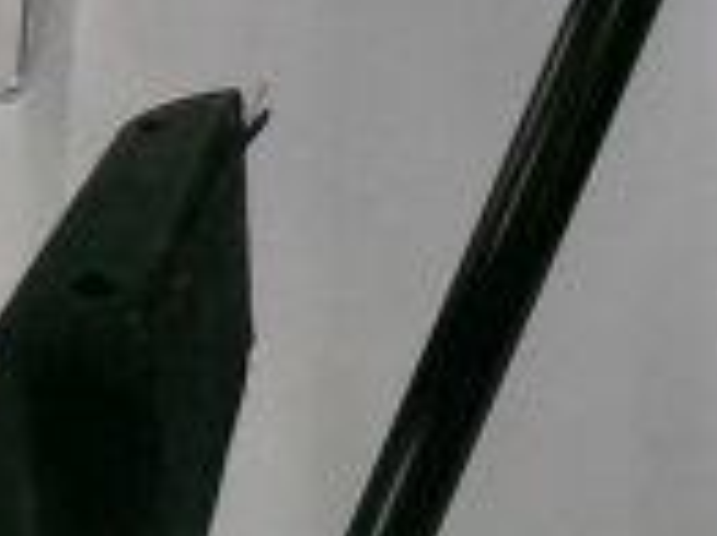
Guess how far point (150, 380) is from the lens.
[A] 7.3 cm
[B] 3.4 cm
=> [A] 7.3 cm
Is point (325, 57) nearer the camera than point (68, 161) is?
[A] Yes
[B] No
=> [A] Yes
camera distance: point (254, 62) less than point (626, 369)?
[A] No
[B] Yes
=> [A] No
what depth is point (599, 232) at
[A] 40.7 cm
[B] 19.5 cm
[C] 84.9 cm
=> [B] 19.5 cm
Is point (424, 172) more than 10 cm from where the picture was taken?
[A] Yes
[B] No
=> [A] Yes
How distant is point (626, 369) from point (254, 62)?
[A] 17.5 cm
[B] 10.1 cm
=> [B] 10.1 cm
